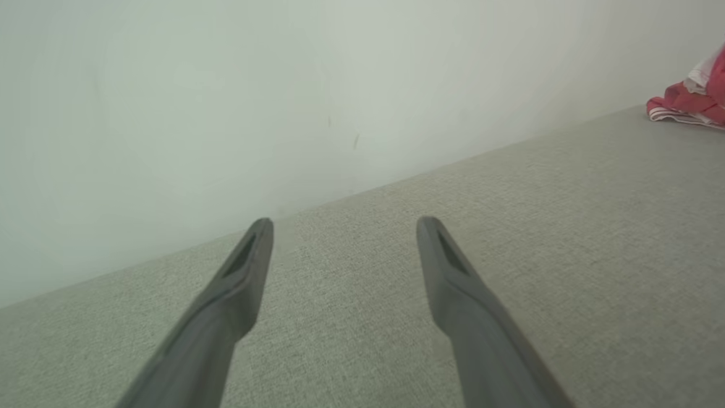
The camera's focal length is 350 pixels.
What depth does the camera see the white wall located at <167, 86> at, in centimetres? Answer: approximately 37.4 cm
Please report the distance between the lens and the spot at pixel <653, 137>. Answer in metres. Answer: approximately 0.362 m
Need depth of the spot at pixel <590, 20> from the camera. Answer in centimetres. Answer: approximately 59.9 cm
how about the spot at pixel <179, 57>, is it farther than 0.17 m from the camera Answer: yep
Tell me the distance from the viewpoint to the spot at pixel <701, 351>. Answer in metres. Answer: approximately 0.152 m
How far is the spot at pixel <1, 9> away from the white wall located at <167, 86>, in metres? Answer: approximately 0.149 m
